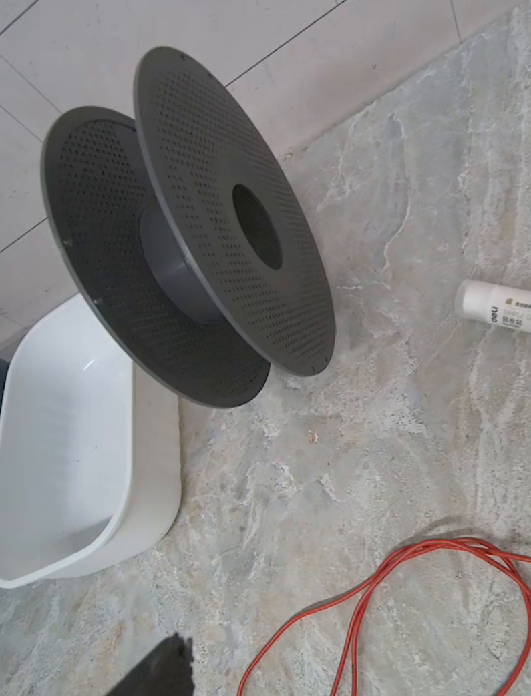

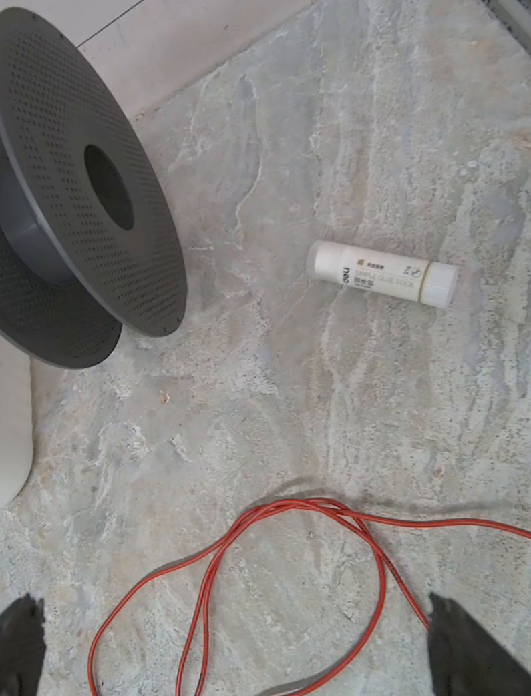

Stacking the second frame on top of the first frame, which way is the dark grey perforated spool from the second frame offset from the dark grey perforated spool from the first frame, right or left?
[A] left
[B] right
[A] left

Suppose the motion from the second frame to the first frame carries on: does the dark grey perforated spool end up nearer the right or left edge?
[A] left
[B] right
[B] right

